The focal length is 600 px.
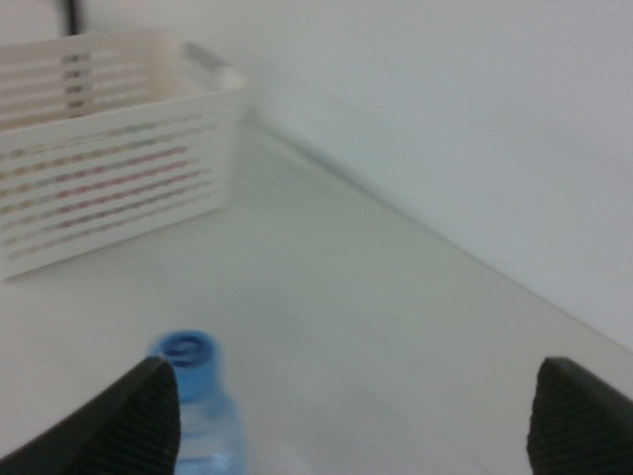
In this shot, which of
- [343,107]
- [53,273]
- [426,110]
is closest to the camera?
[53,273]

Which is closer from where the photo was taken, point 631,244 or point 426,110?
point 631,244

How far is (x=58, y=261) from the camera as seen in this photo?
0.577 m

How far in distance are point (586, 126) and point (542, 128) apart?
0.039 metres

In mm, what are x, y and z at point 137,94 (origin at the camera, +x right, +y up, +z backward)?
(-210, 168, -708)

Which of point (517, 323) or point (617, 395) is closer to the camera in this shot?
point (617, 395)

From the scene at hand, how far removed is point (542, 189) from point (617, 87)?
4.58 inches

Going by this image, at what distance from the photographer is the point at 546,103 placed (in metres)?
0.524

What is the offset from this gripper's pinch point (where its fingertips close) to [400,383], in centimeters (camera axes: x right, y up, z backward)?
(6.1, -9.0, -37.7)

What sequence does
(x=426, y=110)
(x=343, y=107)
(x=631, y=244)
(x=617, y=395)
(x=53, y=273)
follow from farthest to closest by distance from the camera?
1. (x=343, y=107)
2. (x=426, y=110)
3. (x=53, y=273)
4. (x=631, y=244)
5. (x=617, y=395)

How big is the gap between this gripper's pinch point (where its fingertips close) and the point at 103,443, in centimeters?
5.1

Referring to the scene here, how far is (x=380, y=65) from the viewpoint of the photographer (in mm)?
647

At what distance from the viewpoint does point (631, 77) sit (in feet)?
1.522

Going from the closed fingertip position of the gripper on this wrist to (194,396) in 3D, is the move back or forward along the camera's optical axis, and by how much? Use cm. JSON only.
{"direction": "forward", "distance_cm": 14.9}

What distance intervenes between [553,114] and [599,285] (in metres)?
0.166

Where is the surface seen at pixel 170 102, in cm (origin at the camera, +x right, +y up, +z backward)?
(-13.2, 12.3, -54.5)

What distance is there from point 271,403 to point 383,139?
34.6 cm

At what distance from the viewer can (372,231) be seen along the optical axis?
67.2cm

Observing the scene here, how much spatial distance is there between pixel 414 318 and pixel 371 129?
24.5 cm

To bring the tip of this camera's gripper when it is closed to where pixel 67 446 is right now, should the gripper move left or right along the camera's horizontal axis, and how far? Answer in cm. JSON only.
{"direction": "left", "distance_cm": 4.2}

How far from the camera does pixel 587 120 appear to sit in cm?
50.3

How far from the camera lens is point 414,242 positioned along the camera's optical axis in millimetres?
663

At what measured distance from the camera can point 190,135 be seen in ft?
1.915

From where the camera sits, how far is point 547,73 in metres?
0.512

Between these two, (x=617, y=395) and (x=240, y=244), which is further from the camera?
(x=240, y=244)

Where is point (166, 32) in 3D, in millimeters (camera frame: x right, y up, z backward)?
(-171, 235, -689)

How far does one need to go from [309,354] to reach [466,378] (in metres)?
0.135
